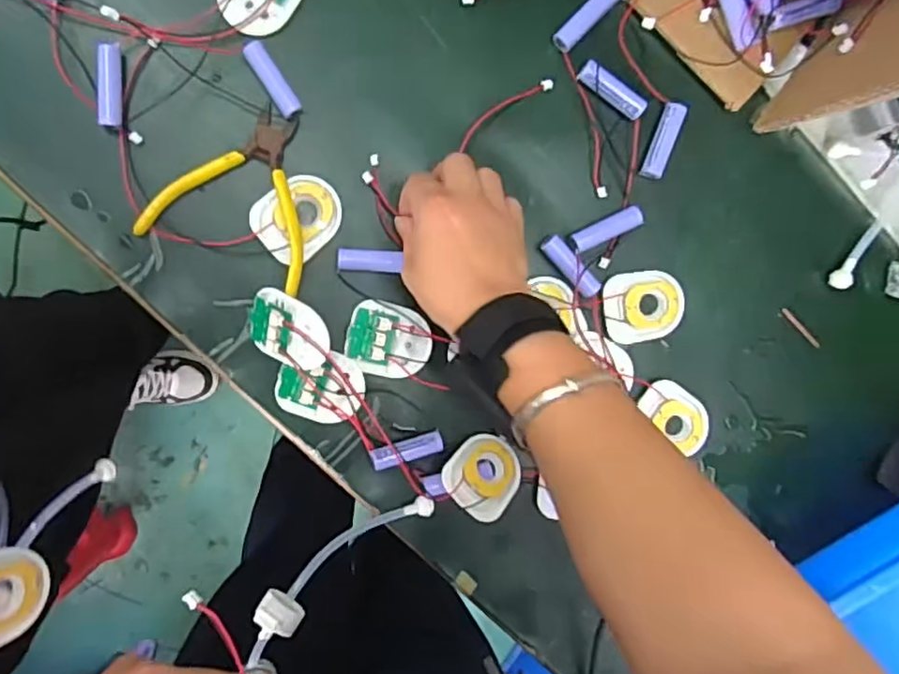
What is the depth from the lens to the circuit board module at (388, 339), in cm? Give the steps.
Edge pixels: (344, 341), (433, 341)
Real size parallel to the image plane ≈ 6.0 cm
Size in pixels = 433 − 344 = 89 px
Focal length ≈ 650 px
Distance from the camera = focal length × real size ÷ size in pixels = 650 × 6.0 ÷ 89 = 43.8 cm
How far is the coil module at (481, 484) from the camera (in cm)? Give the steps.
Edge pixels: (513, 447), (460, 508)
Real size parallel to the image plane ≈ 5.6 cm
Size in pixels = √((513 − 460)² + (508 − 447)²) = 81 px
Distance from the camera = focal length × real size ÷ size in pixels = 650 × 5.6 ÷ 81 = 44.9 cm
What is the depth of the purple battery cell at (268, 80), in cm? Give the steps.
Edge pixels: (248, 42), (295, 116)
Real size parallel to the image plane ≈ 5.7 cm
Size in pixels = √((295 − 248)² + (116 − 42)²) = 88 px
Distance from the camera = focal length × real size ÷ size in pixels = 650 × 5.7 ÷ 88 = 42.1 cm
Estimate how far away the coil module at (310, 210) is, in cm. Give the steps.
Edge pixels: (263, 247), (333, 187)
Real size parallel to the image plane ≈ 6.1 cm
Size in pixels = √((333 − 263)² + (247 − 187)²) = 92 px
Distance from the camera = focal length × real size ÷ size in pixels = 650 × 6.1 ÷ 92 = 43.1 cm
